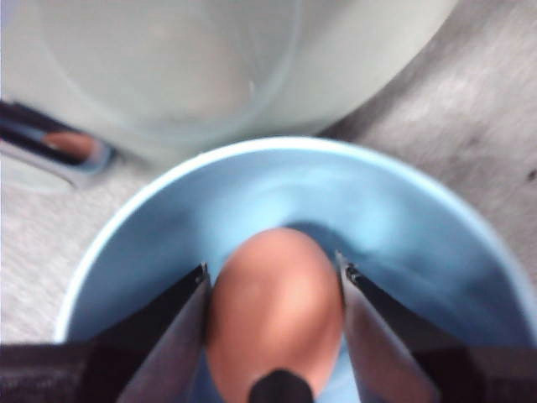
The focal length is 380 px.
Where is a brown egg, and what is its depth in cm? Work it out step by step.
Location: (277, 306)
Edges: (208, 315), (342, 315)
Size in the image = 342 - 208 = 134 px
True size: about 4.0 cm
Depth = focal length * true size / size in the image = 380 * 4.0 / 134 = 11.3 cm
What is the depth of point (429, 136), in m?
0.148
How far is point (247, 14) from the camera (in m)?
0.150
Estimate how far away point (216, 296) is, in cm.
11.6
